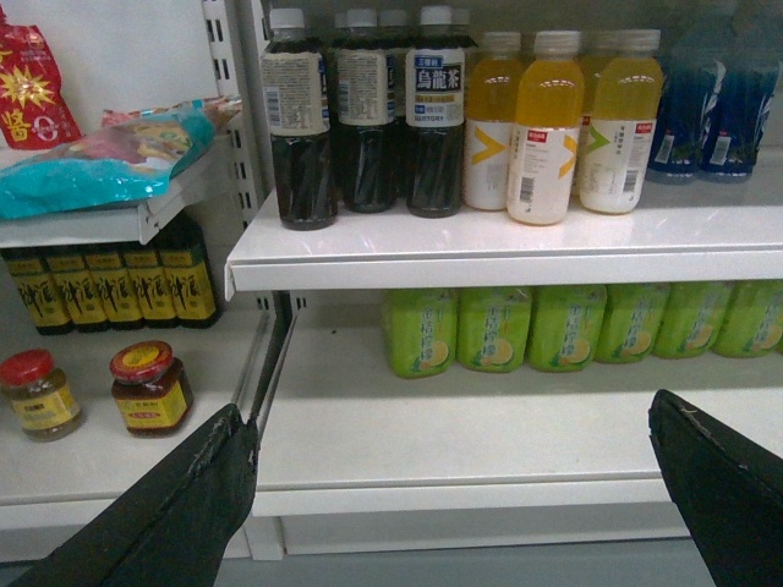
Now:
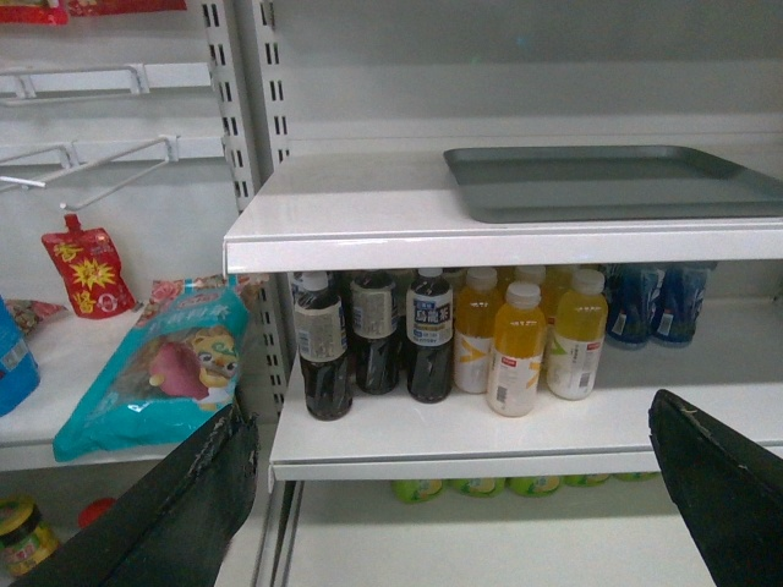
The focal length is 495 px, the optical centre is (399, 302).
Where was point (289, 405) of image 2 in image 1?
[259, 221]
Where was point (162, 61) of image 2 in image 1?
out of view
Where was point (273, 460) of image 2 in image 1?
[232, 259]
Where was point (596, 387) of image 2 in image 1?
[641, 203]
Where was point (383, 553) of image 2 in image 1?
[377, 425]
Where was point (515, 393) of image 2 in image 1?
[545, 184]
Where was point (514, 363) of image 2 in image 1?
[544, 137]
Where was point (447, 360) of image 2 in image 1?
[456, 155]
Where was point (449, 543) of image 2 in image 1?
[458, 415]
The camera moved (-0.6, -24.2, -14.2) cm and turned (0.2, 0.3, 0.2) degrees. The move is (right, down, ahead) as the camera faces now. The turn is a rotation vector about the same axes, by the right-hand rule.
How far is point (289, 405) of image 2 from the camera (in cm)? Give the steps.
Match in image 1: (259, 221)
Lens distortion: small
Corrected for the turn = (259, 221) rotated by (-0.2, -0.3, -0.2) degrees = (256, 223)
Parallax in y = 223 - 405 = -182 px
Pixels from centre = 223 - 302 = -79 px
Depth = (focal length · move down - pixels from centre · move ahead) / parallax = (495 · (-24.2) - (-79) · (-14.2)) / (-182) = (-11979 - 1121.8) / (-182) = -13100.8 / (-182) = 72.0 cm
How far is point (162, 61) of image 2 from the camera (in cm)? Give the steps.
Match in image 1: out of view, so can't triangulate
Estimated depth ≈ 71.0 cm
